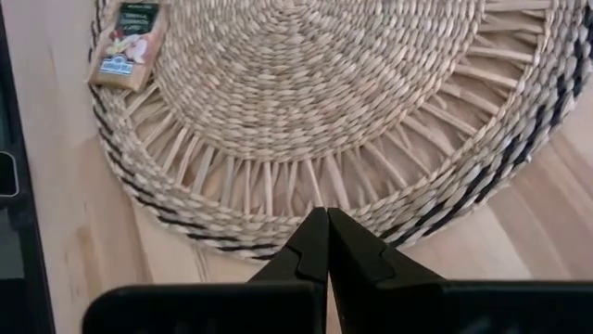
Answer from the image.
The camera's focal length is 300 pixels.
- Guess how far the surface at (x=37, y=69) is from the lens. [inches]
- 11.4 inches
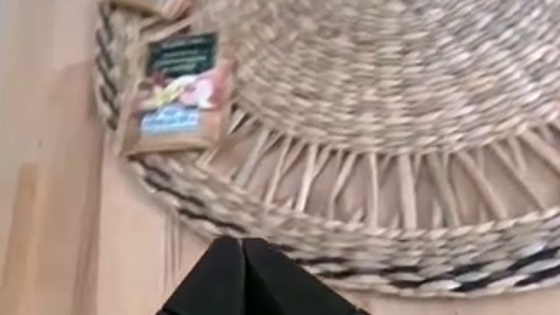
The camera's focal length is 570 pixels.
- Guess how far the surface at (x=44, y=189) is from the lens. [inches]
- 12.1 inches
